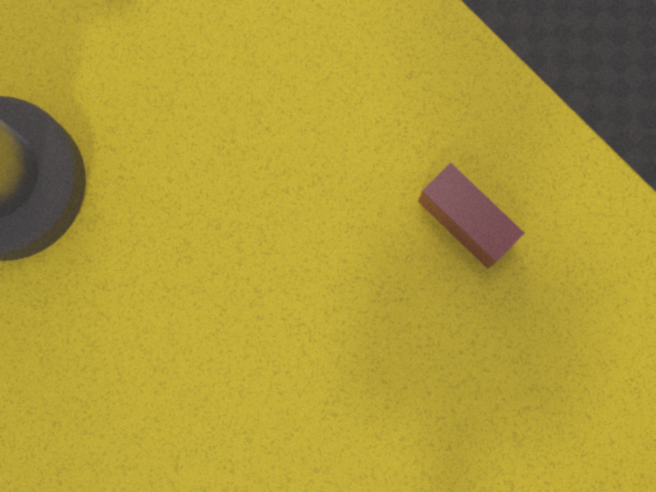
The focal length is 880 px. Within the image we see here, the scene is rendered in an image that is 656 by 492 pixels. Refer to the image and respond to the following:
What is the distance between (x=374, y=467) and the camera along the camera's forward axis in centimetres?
58.2

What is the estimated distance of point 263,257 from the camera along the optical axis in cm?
60.5

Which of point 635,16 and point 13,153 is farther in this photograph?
point 635,16

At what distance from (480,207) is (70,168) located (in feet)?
0.894

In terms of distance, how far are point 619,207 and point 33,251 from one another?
40.3cm

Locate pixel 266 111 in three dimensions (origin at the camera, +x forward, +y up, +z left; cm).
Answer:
(62.2, 9.6, 4.3)

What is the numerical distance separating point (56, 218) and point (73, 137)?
0.236 ft

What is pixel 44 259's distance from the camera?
0.608 m

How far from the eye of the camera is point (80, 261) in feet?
1.991

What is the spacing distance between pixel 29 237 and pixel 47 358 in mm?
85

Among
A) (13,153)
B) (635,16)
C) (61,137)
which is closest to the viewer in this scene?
(13,153)

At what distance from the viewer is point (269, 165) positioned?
2.020 feet

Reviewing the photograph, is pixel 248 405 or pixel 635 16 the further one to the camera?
pixel 635 16

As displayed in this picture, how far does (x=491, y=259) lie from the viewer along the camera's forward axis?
0.572m

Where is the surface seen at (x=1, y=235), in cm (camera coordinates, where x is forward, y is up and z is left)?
(57.5, 0.7, 21.4)

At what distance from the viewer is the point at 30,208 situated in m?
0.578

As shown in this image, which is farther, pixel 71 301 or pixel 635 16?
pixel 635 16

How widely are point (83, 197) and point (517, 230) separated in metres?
0.297

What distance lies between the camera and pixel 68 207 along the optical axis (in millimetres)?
587

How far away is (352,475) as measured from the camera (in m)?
0.581

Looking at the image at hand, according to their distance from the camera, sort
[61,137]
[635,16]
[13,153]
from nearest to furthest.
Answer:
[13,153], [61,137], [635,16]

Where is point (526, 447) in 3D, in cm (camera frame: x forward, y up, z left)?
(58.2, -13.4, -13.2)

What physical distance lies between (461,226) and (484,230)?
0.015 meters
